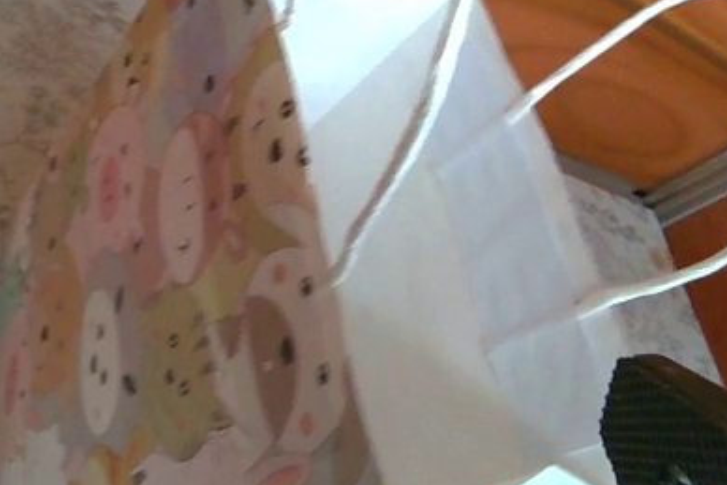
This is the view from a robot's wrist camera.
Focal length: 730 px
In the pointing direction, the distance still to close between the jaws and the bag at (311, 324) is 6 centimeters.
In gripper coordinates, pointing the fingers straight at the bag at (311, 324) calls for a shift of 1 centimeter right and 4 centimeters down.
